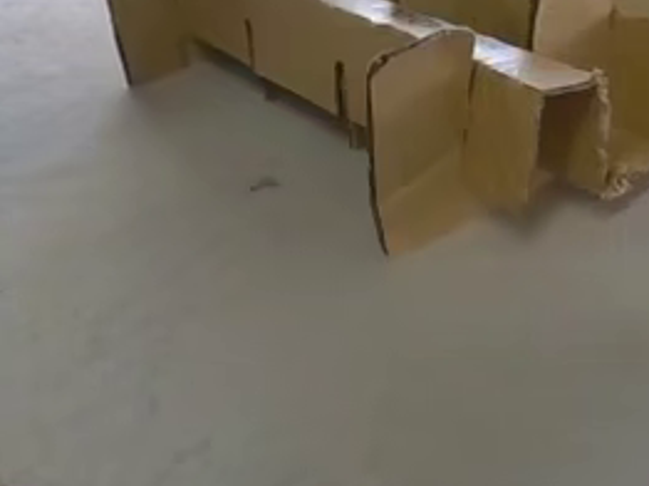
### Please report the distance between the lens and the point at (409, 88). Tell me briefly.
The point at (409, 88) lies at roughly 0.223 m from the camera.

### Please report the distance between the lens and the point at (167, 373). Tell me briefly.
The point at (167, 373) lies at roughly 0.205 m from the camera.

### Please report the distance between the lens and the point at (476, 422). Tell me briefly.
The point at (476, 422) lies at roughly 0.184 m from the camera.

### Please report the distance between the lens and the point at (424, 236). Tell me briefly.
The point at (424, 236) lies at roughly 0.234 m from the camera.

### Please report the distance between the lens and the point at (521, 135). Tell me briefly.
The point at (521, 135) lies at roughly 0.226 m from the camera.

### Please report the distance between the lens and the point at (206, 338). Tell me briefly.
The point at (206, 338) lies at roughly 0.212 m from the camera.

